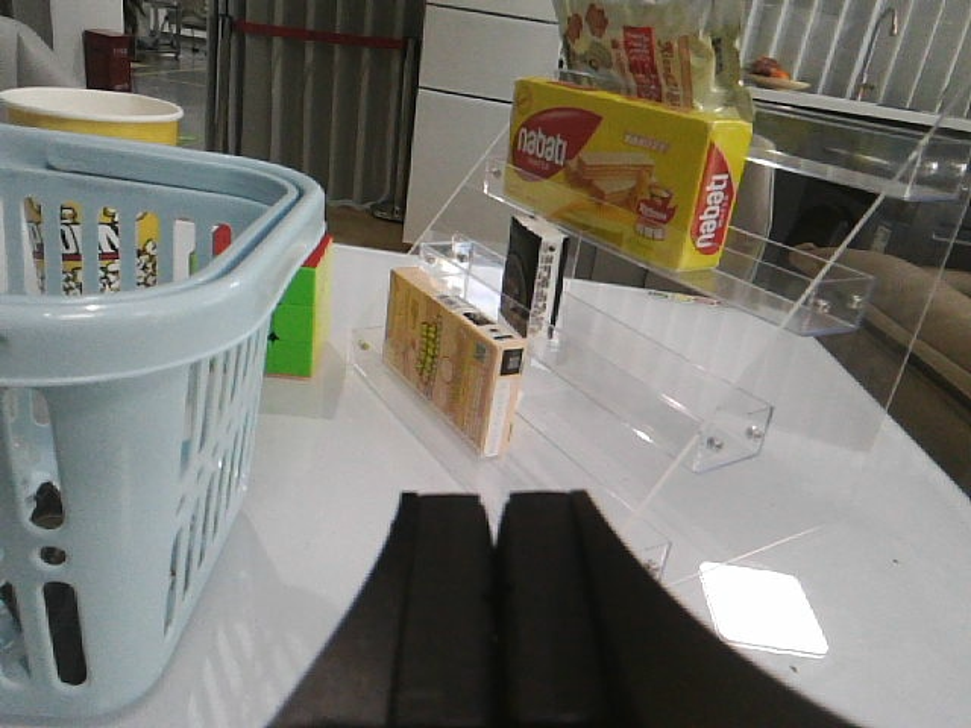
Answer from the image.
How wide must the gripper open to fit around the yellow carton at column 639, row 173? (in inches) Maybe 3.7 in.
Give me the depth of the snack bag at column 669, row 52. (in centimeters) 48.9 cm.
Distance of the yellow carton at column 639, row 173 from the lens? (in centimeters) Roughly 47.6 cm from the viewpoint.
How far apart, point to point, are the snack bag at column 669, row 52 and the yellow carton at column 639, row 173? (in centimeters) Looks like 8.6 cm.
